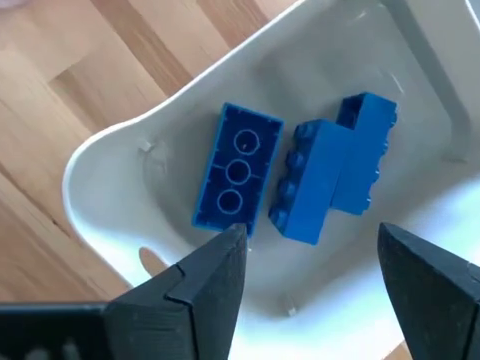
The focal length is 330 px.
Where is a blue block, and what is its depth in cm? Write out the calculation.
Pixel: (249, 133)
Edges: (208, 163), (266, 179)
Span in the image = sqrt((266 - 208)^2 + (179 - 163)^2) = 60 px
True span ≈ 3.1 cm
Distance from the camera = focal length * true span / span in the image = 330 * 3.1 / 60 = 17.1 cm
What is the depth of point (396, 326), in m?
0.142
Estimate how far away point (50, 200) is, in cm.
17.3
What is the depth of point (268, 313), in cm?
20.9
